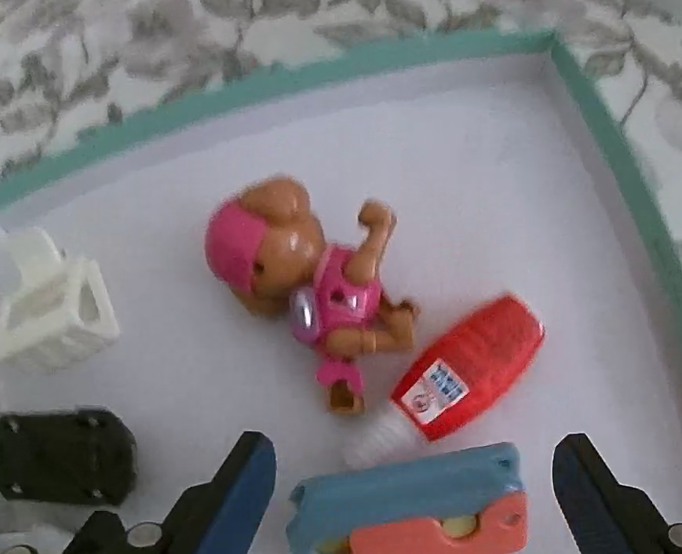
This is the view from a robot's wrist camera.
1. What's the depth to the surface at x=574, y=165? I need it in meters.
The depth is 0.184 m.
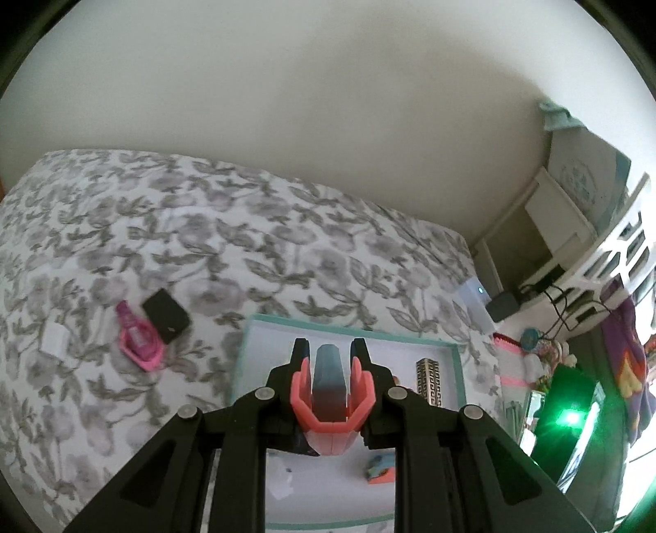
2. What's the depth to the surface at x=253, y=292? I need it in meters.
The depth is 0.317 m.
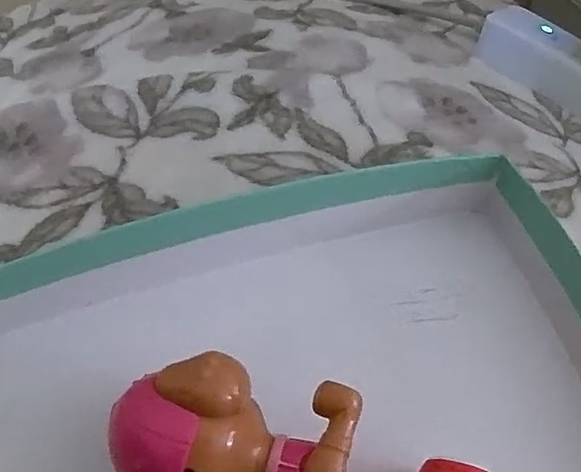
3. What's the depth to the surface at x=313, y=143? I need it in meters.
The depth is 0.239 m.
